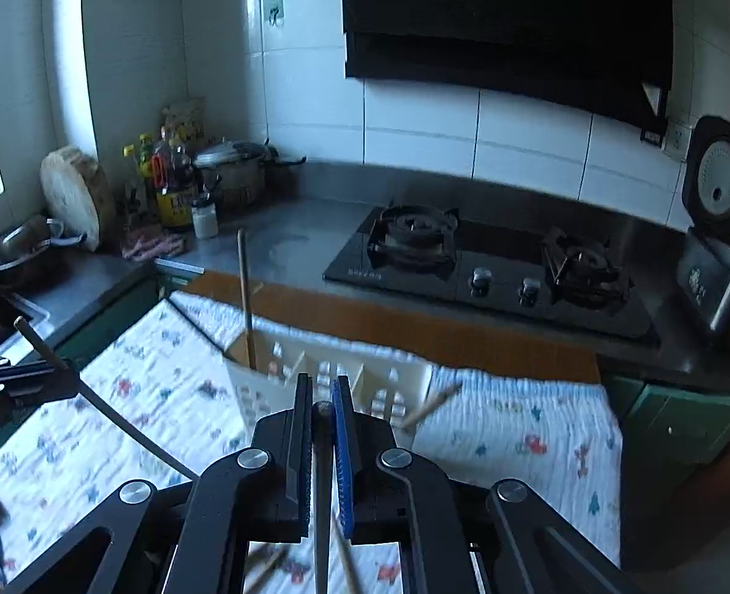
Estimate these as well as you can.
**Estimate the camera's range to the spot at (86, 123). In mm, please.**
Roughly 773 mm from the viewpoint.

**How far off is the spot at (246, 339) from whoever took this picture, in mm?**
Around 371 mm.

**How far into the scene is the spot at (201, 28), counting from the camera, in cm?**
I'd say 95.5 cm.

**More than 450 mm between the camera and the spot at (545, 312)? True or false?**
true

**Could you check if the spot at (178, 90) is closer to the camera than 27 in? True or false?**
false

